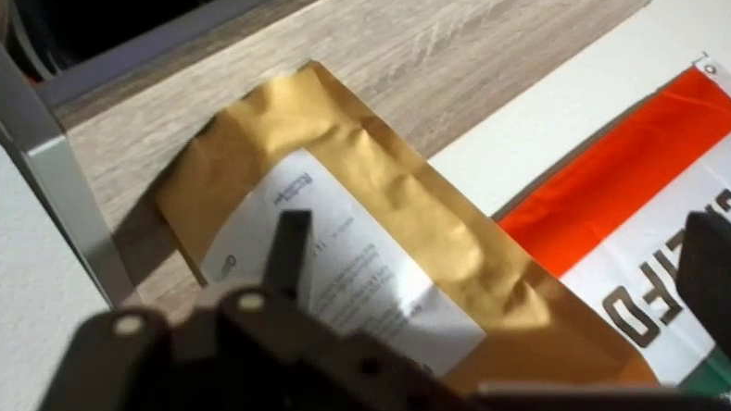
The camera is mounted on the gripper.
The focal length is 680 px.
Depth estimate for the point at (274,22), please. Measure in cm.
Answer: The depth is 28 cm.
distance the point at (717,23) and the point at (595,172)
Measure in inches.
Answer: They're about 23 in apart.
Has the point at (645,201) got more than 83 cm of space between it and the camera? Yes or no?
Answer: Yes.
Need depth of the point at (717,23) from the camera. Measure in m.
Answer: Around 1.39 m.
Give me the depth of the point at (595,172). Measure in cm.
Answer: Roughly 109 cm from the viewpoint.
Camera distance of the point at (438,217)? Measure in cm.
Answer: That's 28 cm.
